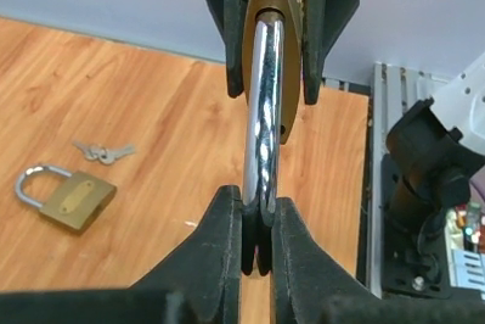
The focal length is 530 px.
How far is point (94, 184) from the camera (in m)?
0.564
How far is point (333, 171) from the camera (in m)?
0.646
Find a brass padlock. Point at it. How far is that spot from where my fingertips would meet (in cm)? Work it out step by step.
Where the fingertips would meet: pixel (258, 205), depth ≈ 14.9 cm
Brass padlock: pixel (85, 194), depth ≈ 55.3 cm
Forward = object depth - fingertip depth = 55.3 - 14.9 = 40.4 cm
Right of the fingertips ≈ -18.4 cm
Down from the fingertips ≈ 3.9 cm
Straight-line distance = √(forward² + right² + down²) = √(40.4² + (-18.4)² + 3.9²) = 44.6 cm
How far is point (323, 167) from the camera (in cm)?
64.9
